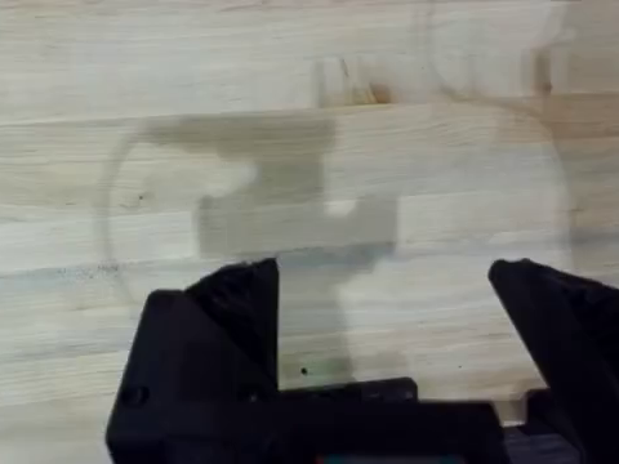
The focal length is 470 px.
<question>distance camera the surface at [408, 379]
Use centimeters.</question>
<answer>about 51.4 centimeters</answer>
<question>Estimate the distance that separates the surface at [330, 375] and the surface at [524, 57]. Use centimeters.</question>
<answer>about 37.9 centimeters</answer>
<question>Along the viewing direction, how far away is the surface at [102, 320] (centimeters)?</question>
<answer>about 45.8 centimeters</answer>
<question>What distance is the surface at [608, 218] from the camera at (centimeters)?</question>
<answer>about 52.2 centimeters</answer>
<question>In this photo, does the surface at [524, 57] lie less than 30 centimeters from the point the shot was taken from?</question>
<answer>no</answer>
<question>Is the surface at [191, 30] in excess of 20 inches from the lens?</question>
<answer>no</answer>
